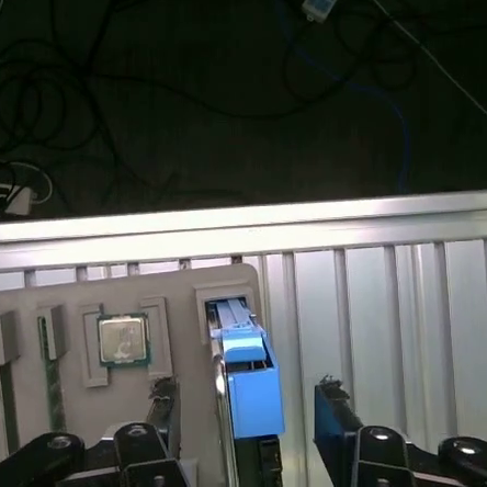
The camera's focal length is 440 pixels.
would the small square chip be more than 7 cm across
no
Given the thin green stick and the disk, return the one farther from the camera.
thin green stick
